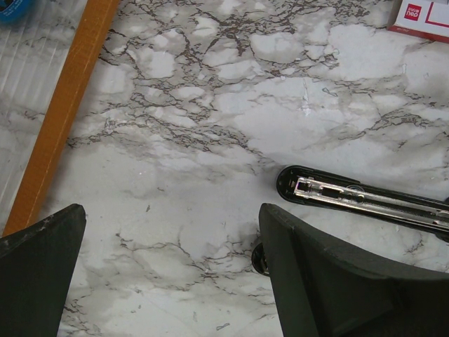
Input: Fingertips to the white-and-red packet located at (440, 20), what's the distance?
1: 44 centimetres
2: 23 centimetres
Output: 2: 23 centimetres
